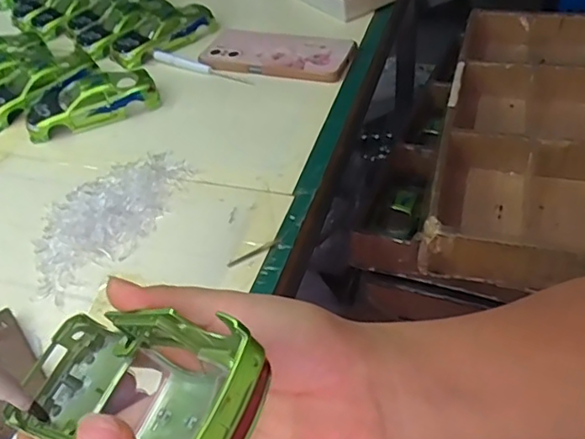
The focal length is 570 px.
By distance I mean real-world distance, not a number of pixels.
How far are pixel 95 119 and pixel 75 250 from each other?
6.71 inches

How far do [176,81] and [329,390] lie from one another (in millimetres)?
462

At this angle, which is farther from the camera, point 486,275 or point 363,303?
point 363,303

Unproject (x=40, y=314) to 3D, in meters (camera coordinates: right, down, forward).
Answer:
(-0.172, 0.064, 0.388)

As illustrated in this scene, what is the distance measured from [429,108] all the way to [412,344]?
555 millimetres

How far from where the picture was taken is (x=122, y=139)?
536mm

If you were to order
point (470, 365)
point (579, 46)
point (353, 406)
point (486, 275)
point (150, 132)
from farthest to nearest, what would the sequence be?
point (579, 46)
point (150, 132)
point (486, 275)
point (470, 365)
point (353, 406)

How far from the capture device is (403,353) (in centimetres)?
21.9

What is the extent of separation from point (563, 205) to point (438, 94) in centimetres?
24.5

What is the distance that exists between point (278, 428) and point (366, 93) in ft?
1.512

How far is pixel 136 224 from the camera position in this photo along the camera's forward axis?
441 millimetres

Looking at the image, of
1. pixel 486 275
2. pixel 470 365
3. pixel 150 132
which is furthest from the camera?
pixel 150 132

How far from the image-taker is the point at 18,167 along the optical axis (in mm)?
510

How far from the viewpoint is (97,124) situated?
550mm

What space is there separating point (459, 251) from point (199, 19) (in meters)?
0.403

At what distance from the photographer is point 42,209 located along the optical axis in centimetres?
46.7

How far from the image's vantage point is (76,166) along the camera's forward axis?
508 mm

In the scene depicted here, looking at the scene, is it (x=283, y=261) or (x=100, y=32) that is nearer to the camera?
(x=283, y=261)

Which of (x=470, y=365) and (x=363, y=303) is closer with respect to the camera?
(x=470, y=365)

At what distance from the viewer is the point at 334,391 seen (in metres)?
0.201

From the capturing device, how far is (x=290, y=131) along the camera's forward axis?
51.4 centimetres

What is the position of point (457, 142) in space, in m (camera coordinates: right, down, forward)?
(0.166, -0.077, 0.570)

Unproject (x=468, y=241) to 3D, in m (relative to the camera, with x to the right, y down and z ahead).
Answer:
(0.144, 0.018, 0.464)
